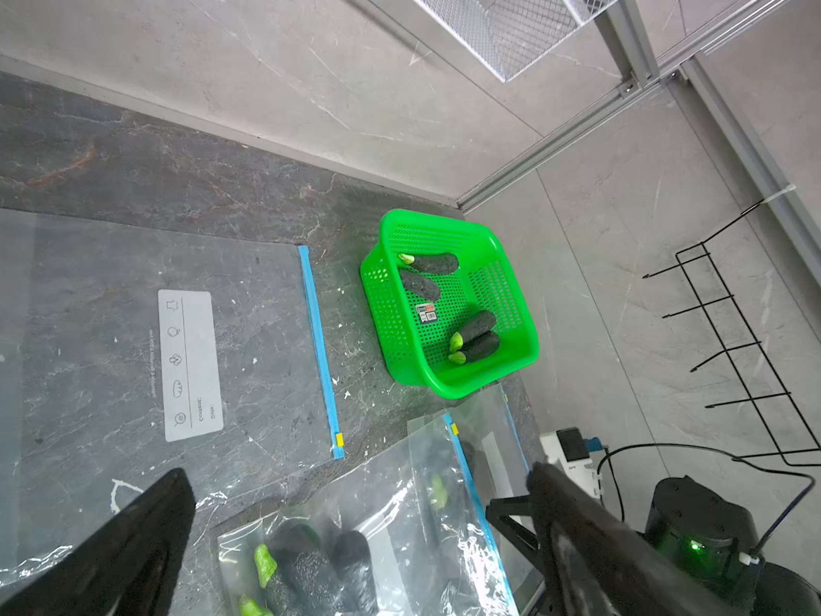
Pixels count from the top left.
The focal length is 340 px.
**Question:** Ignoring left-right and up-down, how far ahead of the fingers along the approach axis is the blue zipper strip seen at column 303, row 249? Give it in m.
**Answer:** ~0.405 m

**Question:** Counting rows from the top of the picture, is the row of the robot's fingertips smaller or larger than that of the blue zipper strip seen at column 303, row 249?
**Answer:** Larger

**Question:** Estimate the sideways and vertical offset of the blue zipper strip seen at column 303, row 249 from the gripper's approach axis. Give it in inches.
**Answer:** Left by 3.3 in, then down by 3.1 in

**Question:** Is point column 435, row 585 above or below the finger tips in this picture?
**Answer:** Below

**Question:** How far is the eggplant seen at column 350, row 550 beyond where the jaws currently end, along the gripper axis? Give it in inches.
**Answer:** ~6.3 in

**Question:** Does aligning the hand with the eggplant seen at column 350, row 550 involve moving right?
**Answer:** No

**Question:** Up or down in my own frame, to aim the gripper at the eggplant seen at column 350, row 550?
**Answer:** Down

